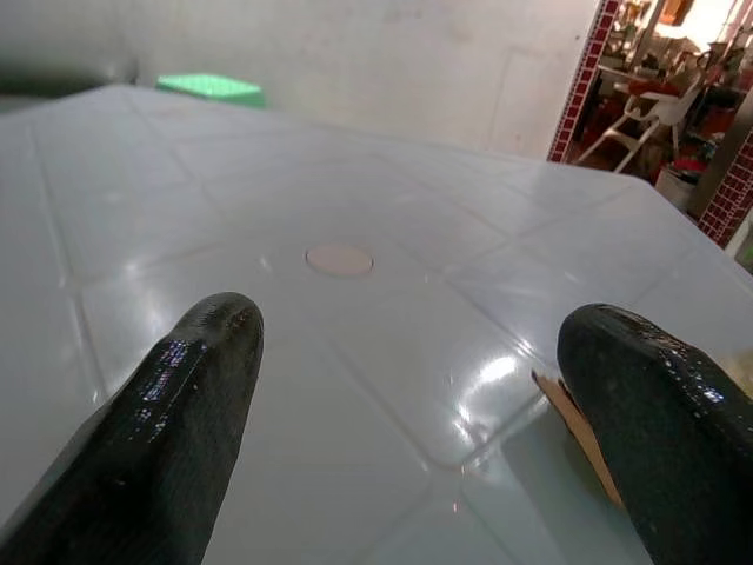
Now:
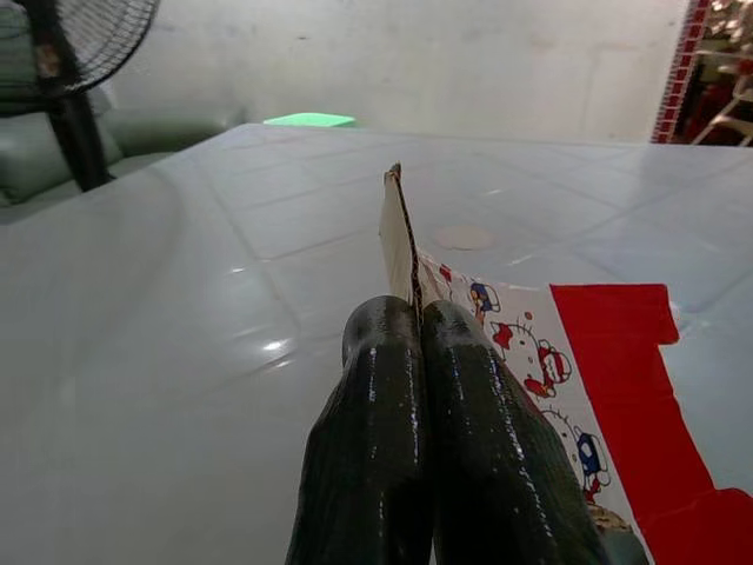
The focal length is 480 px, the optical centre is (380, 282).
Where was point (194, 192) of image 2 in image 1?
[20, 171]
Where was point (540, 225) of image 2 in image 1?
[424, 250]
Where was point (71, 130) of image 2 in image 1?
out of view
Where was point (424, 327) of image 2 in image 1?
on the gripper
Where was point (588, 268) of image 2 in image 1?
[464, 311]
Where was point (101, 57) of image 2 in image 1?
out of view
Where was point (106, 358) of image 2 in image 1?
out of view
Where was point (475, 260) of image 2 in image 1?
[345, 293]
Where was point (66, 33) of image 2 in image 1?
out of view
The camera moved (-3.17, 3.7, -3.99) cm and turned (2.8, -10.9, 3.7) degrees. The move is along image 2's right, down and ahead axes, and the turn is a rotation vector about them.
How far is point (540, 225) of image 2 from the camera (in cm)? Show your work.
In image 1: (424, 250)
Lens distortion: small
Corrected for the turn = (424, 250) rotated by (-2.8, 10.9, -3.7) degrees = (517, 267)
Shift in y = 267 - 225 = 42 px
Pixels from centre = 267 - 282 = -15 px
Depth = (focal length × move down - pixels from centre × move ahead) / shift = (480 × 3.7 - (-15) × (-3.99)) / 42 = (1776 - 59.85) / 42 = 1716.15 / 42 = 40.9 cm
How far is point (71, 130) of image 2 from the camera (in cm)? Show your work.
In image 1: out of view, so can't triangulate
Depth ≈ 71.2 cm
